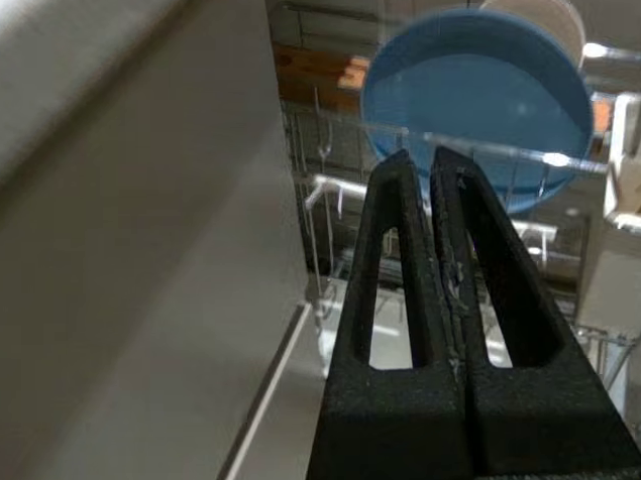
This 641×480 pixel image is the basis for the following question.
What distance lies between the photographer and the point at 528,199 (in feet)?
1.878

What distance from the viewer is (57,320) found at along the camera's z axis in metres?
0.344

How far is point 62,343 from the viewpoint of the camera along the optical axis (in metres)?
0.352

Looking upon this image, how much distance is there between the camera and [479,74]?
0.566 metres

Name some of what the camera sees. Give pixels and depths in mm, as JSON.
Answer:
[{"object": "plate", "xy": [477, 103], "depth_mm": 572}]

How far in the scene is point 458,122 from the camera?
0.582 m

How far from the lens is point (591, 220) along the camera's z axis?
0.591 m

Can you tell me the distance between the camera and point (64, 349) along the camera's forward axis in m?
0.355

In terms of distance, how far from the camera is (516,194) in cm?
57.6
